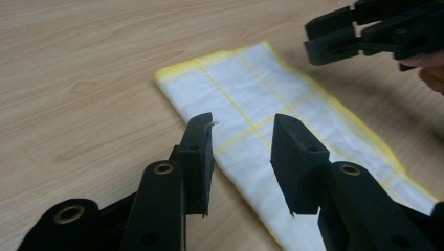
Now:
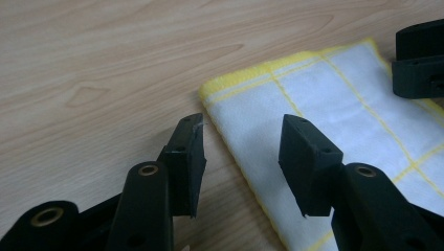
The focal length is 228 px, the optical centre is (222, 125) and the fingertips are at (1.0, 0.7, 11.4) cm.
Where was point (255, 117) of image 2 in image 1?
[189, 88]
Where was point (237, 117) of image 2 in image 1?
[177, 88]
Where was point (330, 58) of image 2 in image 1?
[239, 53]
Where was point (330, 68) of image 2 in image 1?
[238, 59]
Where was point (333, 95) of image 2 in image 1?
[239, 74]
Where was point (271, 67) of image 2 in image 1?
[199, 60]
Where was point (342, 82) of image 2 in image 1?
[245, 66]
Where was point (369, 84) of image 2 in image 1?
[262, 65]
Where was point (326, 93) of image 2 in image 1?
[234, 73]
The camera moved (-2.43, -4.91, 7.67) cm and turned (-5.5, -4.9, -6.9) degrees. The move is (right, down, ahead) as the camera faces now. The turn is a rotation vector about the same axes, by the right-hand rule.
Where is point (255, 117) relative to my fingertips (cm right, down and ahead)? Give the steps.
Same point in image 1: (189, 88)
Lens distortion: small
Corrected for the turn = (189, 88) rotated by (5.5, 4.9, 6.9) degrees = (214, 63)
Parallax in y = 63 - 117 = -54 px
Pixels from centre = 63 - 125 = -62 px
Depth = (focal length × move down - pixels from centre × move ahead) / parallax = (228 × (-4.91) - (-62) × 7.67) / (-54) = (-1119.48 - (-475.54)) / (-54) = -643.94 / (-54) = 11.9 cm
Right of the camera = (x - centre x) × depth / focal length = (255 - 222) × 11.9 / 228 = 1.7 cm
Down from the camera = (y - centre y) × depth / focal length = (117 - 125) × 11.9 / 228 = -0.4 cm
From the fingertips = (right, down, depth) - fingertips = (1.7, -0.4, 11.9) - (1.0, 0.7, 11.4) = (0.7, -1.1, 0.5) cm
Between the fingers? maybe
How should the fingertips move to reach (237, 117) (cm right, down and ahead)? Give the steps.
Same point in image 1: (177, 88)
Lens distortion: small
Corrected for the turn = (177, 88) rotated by (5.5, 4.9, 6.9) degrees = (202, 62)
Parallax in y = 62 - 117 = -55 px
Pixels from centre = 62 - 125 = -63 px
Depth = (focal length × move down - pixels from centre × move ahead) / parallax = (228 × (-4.91) - (-63) × 7.67) / (-55) = (-1119.48 - (-483.21)) / (-55) = -636.27 / (-55) = 11.6 cm
Right of the camera = (x - centre x) × depth / focal length = (237 - 222) × 11.6 / 228 = 0.8 cm
Down from the camera = (y - centre y) × depth / focal length = (117 - 125) × 11.6 / 228 = -0.4 cm
From the fingertips = (right, down, depth) - fingertips = (0.8, -0.4, 11.6) - (1.0, 0.7, 11.4) = (-0.2, -1.1, 0.2) cm
Between the fingers? maybe
